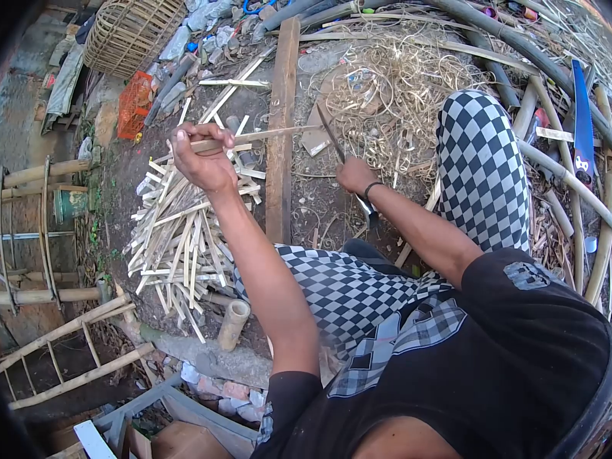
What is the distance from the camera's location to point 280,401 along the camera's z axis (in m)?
0.256

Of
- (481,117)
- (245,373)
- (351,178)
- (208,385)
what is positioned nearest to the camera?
(481,117)

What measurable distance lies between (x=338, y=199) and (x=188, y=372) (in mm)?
1067

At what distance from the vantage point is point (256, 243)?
13.72 inches

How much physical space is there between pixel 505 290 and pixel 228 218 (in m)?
0.366

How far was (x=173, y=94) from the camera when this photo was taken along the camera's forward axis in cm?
96.3

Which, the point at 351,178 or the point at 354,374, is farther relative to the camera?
the point at 351,178

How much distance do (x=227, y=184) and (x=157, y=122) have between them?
3.937ft

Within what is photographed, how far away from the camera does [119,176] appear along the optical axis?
115.9cm

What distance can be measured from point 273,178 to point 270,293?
45.3 centimetres

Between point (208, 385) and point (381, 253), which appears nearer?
point (381, 253)

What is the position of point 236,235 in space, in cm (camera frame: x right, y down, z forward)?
(-10.1, 0.9, 33.4)

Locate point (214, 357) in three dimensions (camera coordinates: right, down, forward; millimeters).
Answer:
(-408, 554, 859)

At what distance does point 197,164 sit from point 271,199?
44.6cm

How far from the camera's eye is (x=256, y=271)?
13.48 inches

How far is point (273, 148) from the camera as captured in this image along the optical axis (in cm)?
70.9

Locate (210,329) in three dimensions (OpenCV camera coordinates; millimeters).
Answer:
(-444, 456, 948)

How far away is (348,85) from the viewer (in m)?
0.628

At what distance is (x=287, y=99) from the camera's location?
0.686m

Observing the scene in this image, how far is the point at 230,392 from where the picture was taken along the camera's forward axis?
2.701ft

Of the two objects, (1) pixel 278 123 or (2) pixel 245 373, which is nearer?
(1) pixel 278 123

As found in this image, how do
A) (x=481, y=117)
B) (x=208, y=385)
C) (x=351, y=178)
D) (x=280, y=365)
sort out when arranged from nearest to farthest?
1. (x=481, y=117)
2. (x=280, y=365)
3. (x=351, y=178)
4. (x=208, y=385)

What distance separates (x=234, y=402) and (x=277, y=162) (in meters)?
1.068
